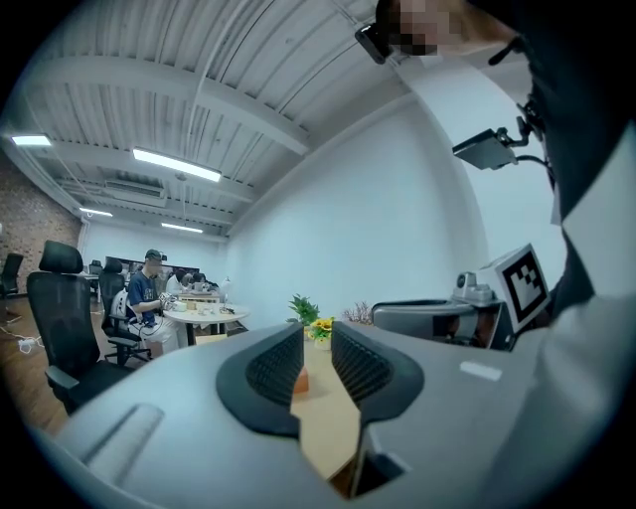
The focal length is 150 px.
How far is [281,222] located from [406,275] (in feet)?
6.07

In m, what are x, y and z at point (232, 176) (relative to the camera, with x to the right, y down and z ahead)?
(-1.680, -1.480, 2.500)

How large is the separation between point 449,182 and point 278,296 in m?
2.33

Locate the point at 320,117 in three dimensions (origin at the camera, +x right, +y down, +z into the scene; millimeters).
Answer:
(23, -1710, 1525)

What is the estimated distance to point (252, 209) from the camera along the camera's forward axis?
3066 millimetres

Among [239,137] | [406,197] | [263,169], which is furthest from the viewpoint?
[263,169]

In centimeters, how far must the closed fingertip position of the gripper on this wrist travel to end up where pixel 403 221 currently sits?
117.2

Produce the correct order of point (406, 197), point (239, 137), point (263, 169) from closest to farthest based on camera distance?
point (406, 197)
point (239, 137)
point (263, 169)

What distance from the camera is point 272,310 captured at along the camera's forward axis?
2229 millimetres

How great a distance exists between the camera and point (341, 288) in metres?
1.40

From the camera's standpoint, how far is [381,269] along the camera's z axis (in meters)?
1.15

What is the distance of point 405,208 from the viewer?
1036mm

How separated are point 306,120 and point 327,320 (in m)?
2.23

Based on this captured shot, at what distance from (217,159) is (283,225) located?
5.545 ft

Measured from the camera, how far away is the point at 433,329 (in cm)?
10.6

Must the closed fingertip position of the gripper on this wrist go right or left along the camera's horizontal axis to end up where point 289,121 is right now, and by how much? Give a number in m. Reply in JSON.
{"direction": "left", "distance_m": 0.364}

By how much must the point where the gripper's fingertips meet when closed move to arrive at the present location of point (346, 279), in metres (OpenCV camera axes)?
(0.249, 0.201, 1.261)

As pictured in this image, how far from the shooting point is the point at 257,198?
277.2cm

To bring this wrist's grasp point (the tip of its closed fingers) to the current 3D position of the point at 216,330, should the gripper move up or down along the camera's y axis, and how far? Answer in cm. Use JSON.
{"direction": "down", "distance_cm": 95.6}

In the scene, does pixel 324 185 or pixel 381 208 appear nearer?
pixel 381 208

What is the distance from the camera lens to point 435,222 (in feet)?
2.90

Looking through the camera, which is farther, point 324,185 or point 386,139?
point 324,185

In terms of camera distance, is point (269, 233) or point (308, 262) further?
point (269, 233)

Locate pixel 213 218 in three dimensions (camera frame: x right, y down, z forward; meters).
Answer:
(-3.056, -0.998, 3.781)

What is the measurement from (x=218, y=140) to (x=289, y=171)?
1.22 meters

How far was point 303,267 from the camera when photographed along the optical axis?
1.80 m

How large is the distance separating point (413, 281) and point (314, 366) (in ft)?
2.80
